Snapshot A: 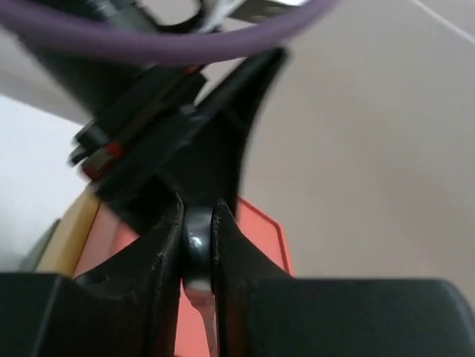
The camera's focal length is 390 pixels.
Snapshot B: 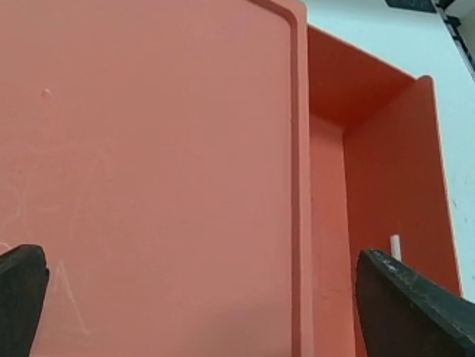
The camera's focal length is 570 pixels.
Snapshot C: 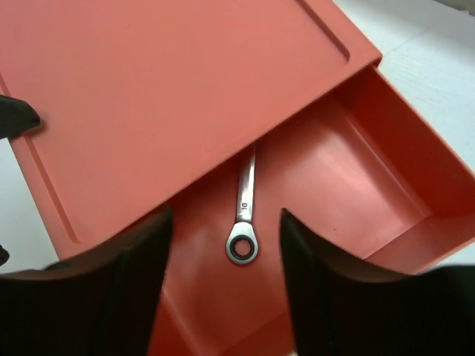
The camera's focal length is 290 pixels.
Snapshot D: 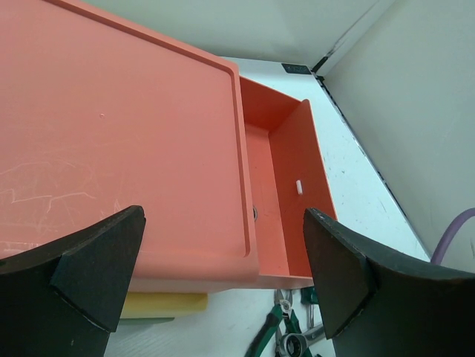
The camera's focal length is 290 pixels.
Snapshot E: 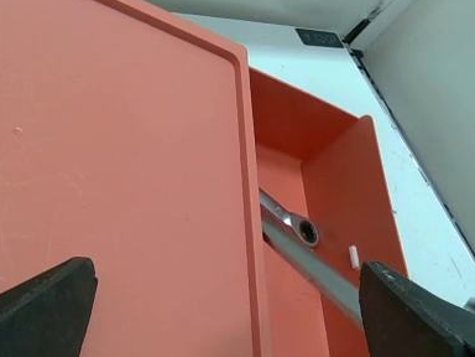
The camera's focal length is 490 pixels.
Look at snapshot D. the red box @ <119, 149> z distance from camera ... 16.9 cm
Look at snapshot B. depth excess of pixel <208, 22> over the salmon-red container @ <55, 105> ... 5.1 cm
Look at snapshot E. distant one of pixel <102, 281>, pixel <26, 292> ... pixel <102, 281>
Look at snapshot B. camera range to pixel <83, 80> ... 18.6 cm
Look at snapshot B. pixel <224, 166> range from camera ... 20.3 cm
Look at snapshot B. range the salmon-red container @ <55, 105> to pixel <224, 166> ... 6.2 cm
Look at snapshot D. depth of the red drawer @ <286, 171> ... 31.1 cm
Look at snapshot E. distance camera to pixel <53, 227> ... 16.1 cm
